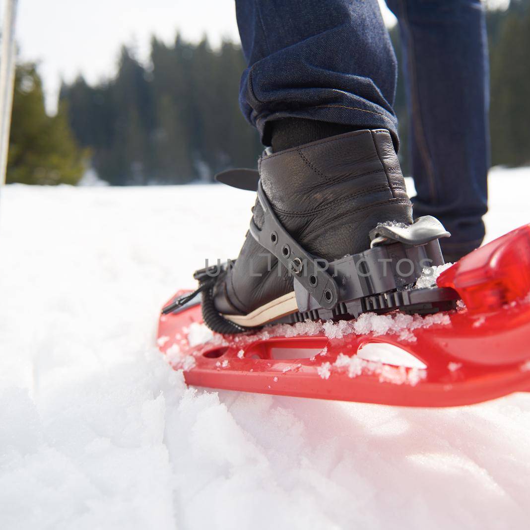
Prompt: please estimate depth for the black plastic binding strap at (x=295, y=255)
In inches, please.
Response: 20.0 inches.

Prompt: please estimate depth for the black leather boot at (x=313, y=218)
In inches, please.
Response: 19.5 inches.

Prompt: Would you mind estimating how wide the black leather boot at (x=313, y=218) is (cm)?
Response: 12.1 centimetres.

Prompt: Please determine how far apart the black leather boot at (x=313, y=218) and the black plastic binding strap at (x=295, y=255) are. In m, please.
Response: 0.042 metres.

